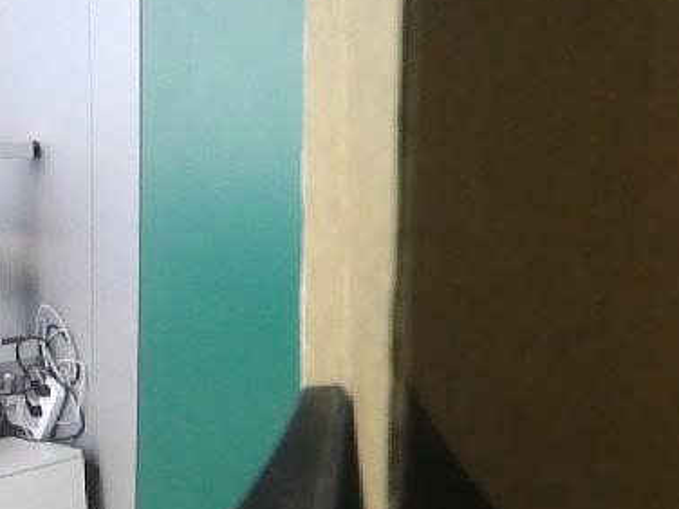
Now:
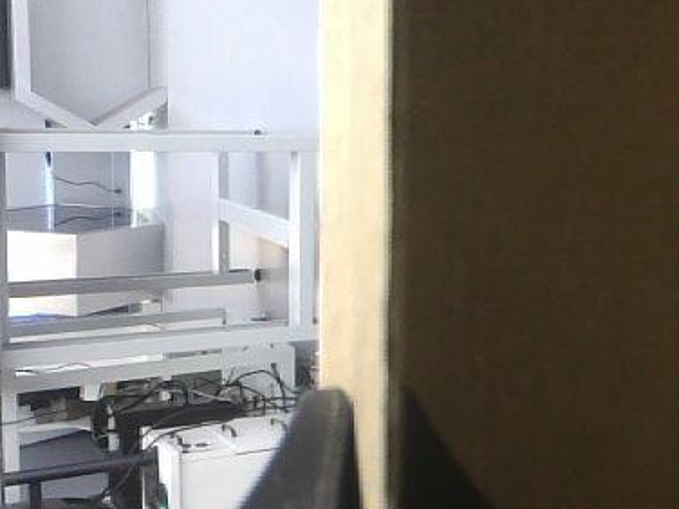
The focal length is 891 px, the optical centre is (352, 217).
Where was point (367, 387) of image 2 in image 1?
moved
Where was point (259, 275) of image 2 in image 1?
out of view
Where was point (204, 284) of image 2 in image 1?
out of view
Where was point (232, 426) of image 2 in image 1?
out of view
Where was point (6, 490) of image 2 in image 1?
out of view
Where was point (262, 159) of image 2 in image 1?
out of view
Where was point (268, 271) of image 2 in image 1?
out of view
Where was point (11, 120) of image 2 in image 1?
out of view
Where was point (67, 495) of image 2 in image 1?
out of view
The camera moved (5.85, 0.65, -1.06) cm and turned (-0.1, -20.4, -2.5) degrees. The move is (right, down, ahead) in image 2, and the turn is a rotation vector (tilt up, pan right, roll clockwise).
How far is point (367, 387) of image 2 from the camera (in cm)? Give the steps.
In image 1: it moved, so can't triangulate
Estimated depth ≈ 10.3 cm
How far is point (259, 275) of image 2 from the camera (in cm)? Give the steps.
In image 1: out of view, so can't triangulate
Estimated depth ≈ 311.9 cm
